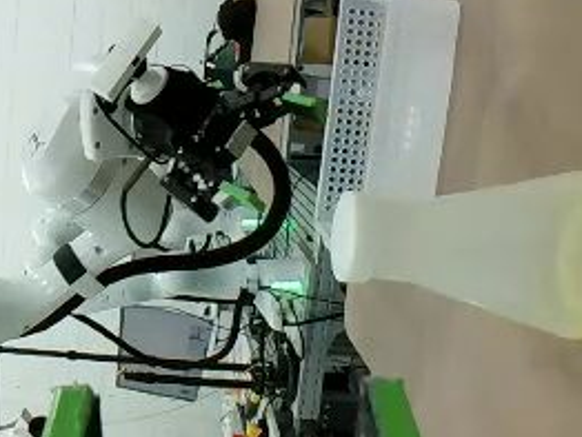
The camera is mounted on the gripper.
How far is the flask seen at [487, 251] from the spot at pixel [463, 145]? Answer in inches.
14.4 inches
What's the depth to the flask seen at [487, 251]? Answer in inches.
14.7 inches
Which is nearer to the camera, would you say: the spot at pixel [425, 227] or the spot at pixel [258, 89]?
The spot at pixel [425, 227]
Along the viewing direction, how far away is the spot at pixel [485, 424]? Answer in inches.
24.4 inches
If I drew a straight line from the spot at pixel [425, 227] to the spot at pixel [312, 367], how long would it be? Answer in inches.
66.5 inches
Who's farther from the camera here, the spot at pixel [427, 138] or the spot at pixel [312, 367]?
The spot at pixel [312, 367]
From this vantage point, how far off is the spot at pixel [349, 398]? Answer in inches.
82.4 inches
